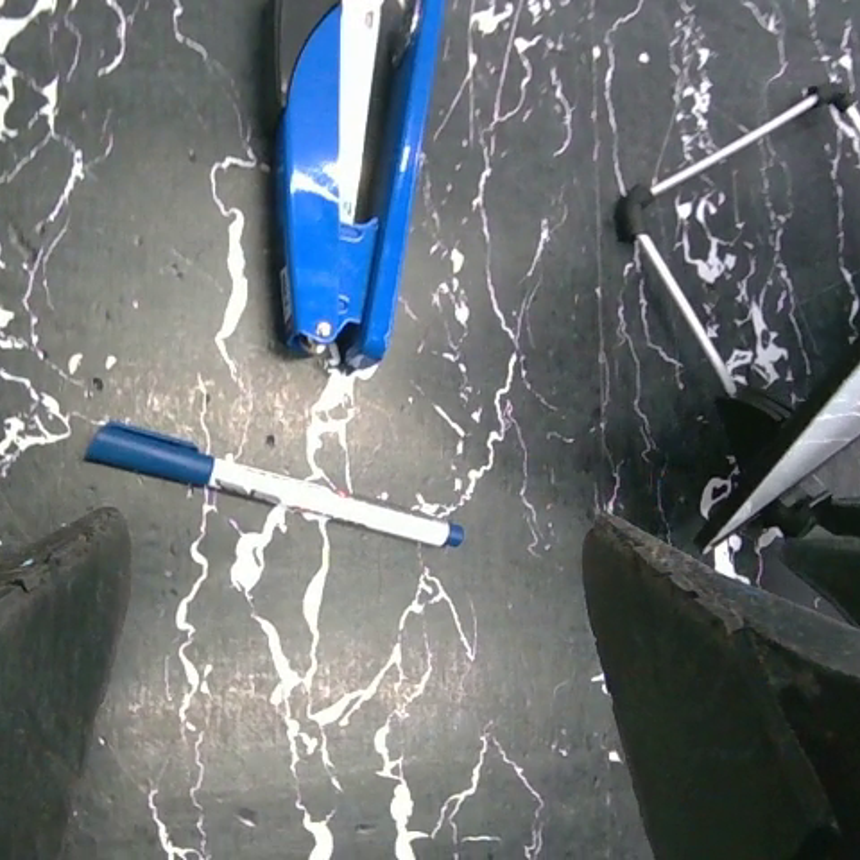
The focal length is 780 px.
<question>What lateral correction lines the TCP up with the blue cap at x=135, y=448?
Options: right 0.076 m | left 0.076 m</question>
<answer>left 0.076 m</answer>
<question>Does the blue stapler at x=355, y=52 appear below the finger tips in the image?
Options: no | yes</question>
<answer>no</answer>
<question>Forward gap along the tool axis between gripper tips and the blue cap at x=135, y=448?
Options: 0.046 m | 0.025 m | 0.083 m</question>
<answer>0.083 m</answer>
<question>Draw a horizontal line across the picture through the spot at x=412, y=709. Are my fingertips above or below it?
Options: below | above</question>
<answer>above</answer>
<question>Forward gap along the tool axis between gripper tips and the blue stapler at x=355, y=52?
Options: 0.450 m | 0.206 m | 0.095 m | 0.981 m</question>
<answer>0.206 m</answer>
